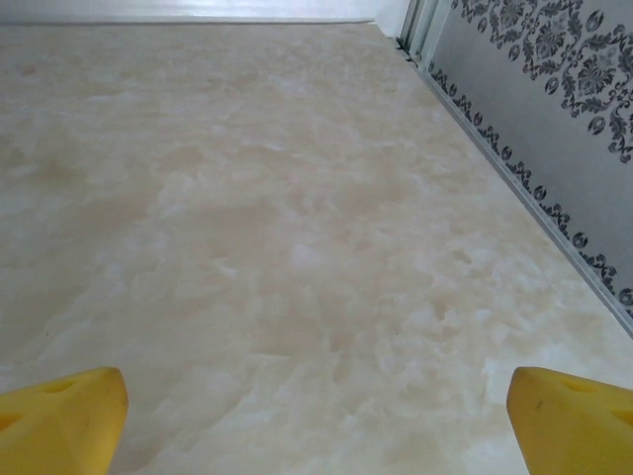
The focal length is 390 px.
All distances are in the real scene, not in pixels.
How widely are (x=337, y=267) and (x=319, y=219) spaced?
0.041m

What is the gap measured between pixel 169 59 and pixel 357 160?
215 millimetres

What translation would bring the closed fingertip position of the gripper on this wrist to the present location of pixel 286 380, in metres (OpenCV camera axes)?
(-0.016, 0.037, 0.108)

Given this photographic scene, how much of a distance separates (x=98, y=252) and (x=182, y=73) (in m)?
0.209

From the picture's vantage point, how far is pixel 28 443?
0.207ft

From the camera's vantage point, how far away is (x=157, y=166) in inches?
11.17

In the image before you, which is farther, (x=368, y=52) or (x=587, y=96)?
(x=368, y=52)

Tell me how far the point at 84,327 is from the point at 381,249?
181 millimetres

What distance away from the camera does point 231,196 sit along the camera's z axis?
0.904ft

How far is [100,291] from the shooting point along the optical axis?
218 mm

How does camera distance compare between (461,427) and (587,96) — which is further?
(587,96)

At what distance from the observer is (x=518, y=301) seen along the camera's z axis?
252mm

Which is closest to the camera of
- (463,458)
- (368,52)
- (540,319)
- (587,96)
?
(463,458)

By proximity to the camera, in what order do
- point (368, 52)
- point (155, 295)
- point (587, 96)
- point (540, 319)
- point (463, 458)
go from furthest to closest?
point (368, 52)
point (587, 96)
point (540, 319)
point (155, 295)
point (463, 458)

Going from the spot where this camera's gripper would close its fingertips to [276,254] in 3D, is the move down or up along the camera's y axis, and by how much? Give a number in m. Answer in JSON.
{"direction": "up", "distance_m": 0.027}

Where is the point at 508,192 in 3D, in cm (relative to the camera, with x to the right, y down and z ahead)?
(15.8, -4.0, 31.8)

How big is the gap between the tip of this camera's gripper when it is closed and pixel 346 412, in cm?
11.5

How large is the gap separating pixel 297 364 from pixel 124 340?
0.092 meters

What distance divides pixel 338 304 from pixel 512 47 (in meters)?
0.325

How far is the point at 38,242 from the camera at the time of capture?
9.12 inches

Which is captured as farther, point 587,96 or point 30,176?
point 587,96

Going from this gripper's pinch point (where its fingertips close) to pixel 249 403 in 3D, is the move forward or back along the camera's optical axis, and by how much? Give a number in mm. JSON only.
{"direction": "forward", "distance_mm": 99}

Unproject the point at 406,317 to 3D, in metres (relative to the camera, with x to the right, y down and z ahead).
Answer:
(0.054, 0.045, 0.233)

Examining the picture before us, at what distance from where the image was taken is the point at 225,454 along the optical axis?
177 millimetres

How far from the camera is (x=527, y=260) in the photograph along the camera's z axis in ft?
0.900

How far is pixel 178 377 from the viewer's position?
0.640 ft

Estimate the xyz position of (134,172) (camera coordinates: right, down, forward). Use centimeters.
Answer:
(-13.1, -4.9, 27.7)
